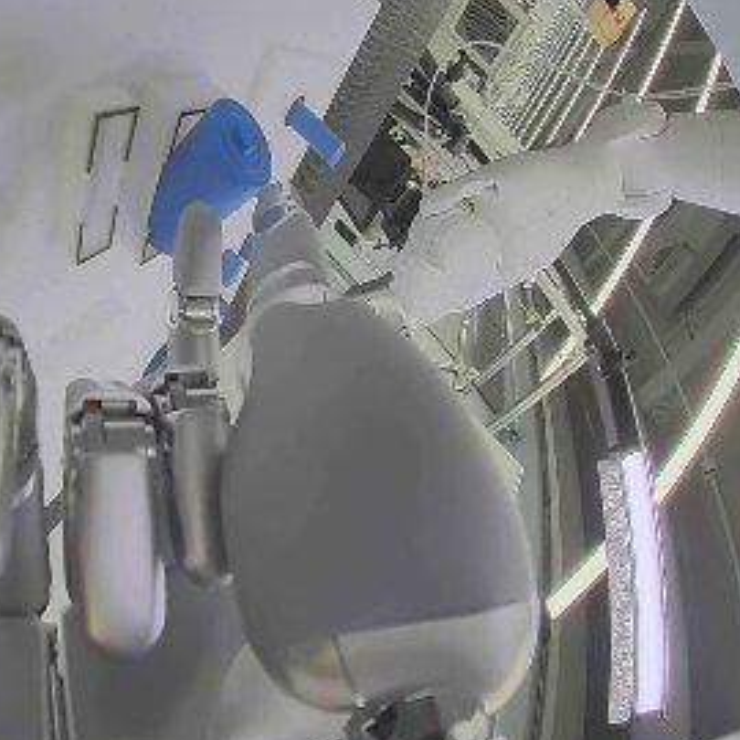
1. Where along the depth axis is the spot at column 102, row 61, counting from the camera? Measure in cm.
7.7 cm
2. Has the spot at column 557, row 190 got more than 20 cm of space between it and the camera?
yes
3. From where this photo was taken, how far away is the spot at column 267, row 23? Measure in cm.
14.4 cm
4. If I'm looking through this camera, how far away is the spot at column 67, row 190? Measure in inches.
3.6 in
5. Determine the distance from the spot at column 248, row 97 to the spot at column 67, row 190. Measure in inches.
4.5 in
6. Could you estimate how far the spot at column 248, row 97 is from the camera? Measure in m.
0.172 m
